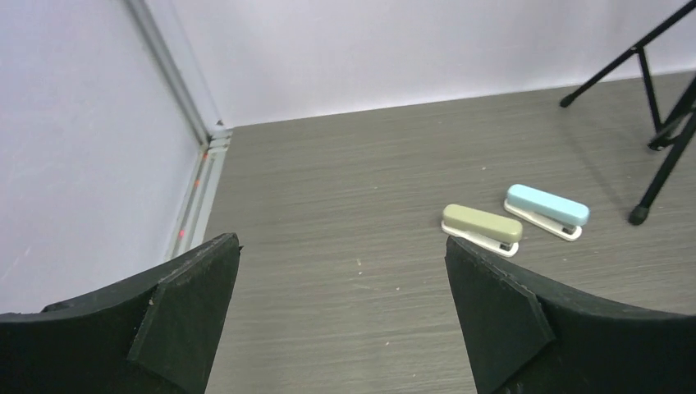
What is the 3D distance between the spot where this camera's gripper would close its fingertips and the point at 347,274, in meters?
0.343

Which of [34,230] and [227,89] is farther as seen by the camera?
[227,89]

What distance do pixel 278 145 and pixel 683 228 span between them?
0.639m

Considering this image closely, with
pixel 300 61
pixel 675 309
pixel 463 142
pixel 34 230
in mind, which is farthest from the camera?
pixel 300 61

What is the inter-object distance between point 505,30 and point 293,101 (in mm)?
436

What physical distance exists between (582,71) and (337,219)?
0.620 metres

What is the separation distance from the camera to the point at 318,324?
1.443 feet

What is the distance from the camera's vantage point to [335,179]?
1.990 feet

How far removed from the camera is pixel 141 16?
57.8 cm

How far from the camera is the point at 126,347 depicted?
0.073 metres

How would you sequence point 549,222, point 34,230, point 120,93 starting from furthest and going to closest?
point 120,93 > point 549,222 > point 34,230

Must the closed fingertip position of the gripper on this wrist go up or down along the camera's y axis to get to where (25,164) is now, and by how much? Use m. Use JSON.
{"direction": "up", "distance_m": 0.054}

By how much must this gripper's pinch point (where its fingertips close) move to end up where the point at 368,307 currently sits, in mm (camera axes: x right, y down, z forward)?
(30, 120, 298)

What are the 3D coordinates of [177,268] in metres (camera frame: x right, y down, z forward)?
(-0.049, 0.020, 0.101)

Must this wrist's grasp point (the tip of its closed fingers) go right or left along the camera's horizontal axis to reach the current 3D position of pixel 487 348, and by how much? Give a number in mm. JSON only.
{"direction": "right", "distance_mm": 45}

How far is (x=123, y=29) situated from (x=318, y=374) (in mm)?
587

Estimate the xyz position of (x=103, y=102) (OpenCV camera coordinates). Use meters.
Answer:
(-0.346, -0.135, 0.495)

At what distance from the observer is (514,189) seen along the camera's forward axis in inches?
19.90

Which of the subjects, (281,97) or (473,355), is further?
(281,97)

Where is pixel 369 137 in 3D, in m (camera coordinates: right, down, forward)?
(0.042, -0.114, 0.673)

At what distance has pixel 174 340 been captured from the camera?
0.306 ft

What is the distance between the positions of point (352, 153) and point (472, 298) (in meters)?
0.543

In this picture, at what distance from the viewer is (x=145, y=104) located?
1.958 feet

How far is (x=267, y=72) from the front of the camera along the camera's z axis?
2.291 ft

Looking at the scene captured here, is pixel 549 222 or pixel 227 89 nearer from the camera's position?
pixel 549 222

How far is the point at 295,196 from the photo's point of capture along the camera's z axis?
0.592 metres

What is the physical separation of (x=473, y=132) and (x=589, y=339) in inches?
24.93
